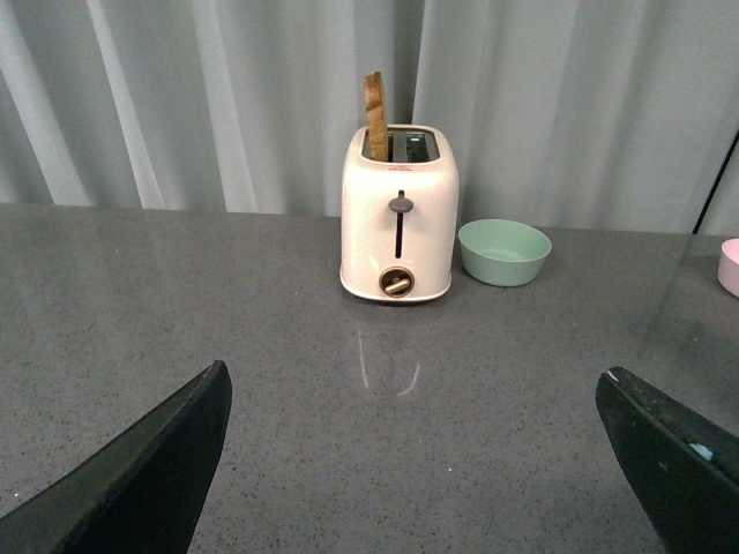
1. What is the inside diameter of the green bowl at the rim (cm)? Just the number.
13
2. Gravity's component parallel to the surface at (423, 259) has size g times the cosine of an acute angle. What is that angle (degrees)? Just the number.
1
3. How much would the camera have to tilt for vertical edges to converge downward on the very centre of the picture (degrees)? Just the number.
60
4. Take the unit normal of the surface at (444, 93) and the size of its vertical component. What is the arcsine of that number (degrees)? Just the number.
7
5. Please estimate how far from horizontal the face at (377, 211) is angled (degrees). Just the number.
89
